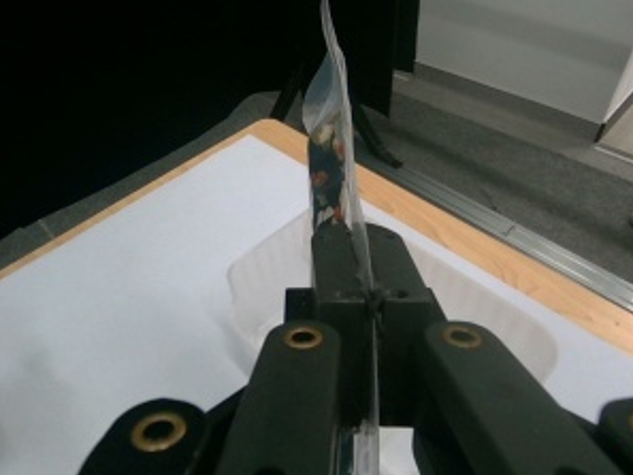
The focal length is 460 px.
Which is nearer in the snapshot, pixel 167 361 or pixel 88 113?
pixel 167 361

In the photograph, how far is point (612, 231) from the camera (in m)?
1.342

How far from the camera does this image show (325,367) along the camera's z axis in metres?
0.064

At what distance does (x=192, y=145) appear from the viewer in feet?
5.690

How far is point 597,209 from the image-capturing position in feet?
4.615

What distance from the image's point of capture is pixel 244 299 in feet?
1.364

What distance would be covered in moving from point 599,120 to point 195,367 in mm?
1670

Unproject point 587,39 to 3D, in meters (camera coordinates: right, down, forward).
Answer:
(0.857, -0.628, 1.461)

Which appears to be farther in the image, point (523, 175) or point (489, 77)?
point (489, 77)

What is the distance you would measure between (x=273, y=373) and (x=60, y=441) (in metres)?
0.421

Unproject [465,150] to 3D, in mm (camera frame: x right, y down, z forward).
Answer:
(529, -310, 1645)

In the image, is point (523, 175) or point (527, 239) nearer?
point (527, 239)

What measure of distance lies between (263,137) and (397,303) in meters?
0.645

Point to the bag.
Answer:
(331, 141)

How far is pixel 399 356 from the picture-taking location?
79mm

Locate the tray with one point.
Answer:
(269, 280)

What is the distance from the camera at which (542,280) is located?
48.5cm

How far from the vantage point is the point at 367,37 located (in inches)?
58.88

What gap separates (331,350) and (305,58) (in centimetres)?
164.7
